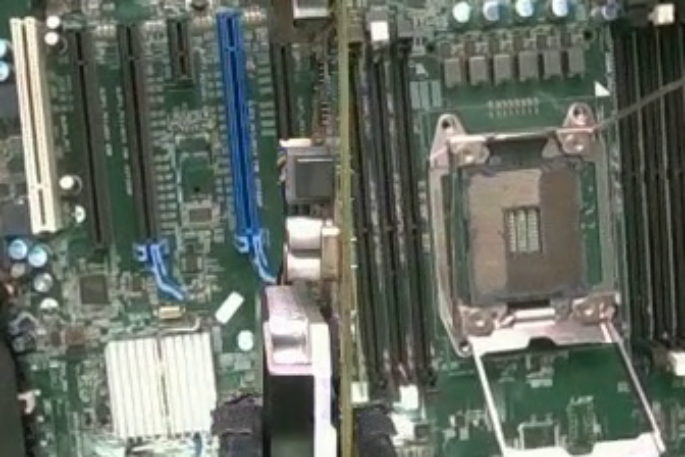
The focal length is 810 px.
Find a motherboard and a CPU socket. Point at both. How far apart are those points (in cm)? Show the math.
Motherboard: pixel (133, 103), depth ~ 33.2 cm
CPU socket: pixel (518, 280), depth ~ 33.9 cm
Offset across the image ~ 17.8 cm
Depth offset = 33.9 - 33.2 = 0.7 cm
Total distance = sqrt(offset across the image**2 + depth offset**2) = sqrt(17.8**2 + 0.7**2) = 17.8 cm
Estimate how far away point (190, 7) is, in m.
0.331
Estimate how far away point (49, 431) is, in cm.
34.0
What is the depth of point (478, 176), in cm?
33.7
